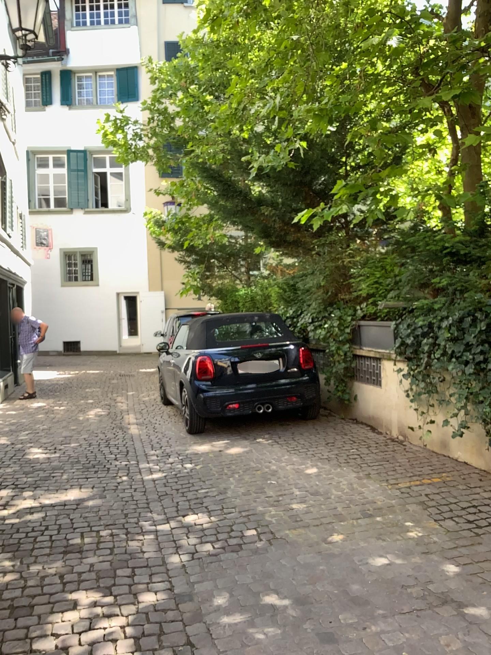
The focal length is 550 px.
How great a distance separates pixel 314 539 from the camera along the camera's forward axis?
3.34m

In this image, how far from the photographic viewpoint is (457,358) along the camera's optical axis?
14.9 ft

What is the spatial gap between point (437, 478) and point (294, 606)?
2.19 metres

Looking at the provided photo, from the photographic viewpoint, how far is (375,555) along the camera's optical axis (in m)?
3.09

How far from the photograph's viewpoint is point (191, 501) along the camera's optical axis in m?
4.11

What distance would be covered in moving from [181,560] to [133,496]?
1.23m

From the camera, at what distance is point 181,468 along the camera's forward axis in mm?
4941

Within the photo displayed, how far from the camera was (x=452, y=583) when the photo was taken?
2734 mm

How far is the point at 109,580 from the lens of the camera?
2900mm

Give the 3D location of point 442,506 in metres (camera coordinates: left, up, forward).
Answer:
(-1.36, -1.25, 3.78)

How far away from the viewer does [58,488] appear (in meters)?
4.47

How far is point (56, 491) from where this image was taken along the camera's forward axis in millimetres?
4410

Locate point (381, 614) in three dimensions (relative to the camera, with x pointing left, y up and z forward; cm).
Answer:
(-62, -132, 250)

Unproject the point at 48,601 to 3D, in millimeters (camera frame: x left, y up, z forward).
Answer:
(977, -1361, 2695)
